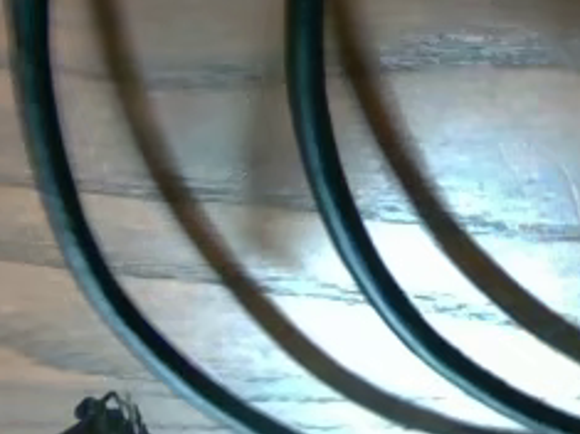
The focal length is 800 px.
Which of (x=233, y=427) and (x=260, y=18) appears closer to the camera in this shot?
(x=260, y=18)

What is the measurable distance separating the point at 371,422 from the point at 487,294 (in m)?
0.032

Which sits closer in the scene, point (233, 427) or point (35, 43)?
point (35, 43)

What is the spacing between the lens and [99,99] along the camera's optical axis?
11.9 cm

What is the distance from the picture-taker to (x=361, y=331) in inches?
4.95

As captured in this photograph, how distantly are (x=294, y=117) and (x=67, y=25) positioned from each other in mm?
33

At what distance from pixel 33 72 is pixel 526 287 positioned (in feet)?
0.249

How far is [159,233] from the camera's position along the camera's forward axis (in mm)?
127

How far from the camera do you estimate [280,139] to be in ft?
0.375

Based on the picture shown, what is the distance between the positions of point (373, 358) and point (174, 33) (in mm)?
57

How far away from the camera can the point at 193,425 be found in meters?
0.143

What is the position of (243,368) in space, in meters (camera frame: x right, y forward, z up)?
(-0.007, 0.135, -0.025)

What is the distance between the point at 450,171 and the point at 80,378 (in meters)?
0.074

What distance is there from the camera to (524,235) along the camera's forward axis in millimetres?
111

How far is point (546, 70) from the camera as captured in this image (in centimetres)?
10.0

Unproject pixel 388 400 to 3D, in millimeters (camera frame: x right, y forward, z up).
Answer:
(16, 131, -30)

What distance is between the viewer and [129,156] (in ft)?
0.400

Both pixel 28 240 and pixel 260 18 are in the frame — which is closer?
pixel 260 18

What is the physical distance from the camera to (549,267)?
0.112m

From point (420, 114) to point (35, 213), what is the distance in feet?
0.201

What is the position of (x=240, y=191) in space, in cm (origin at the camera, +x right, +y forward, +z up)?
(-0.7, 12.0, 0.4)
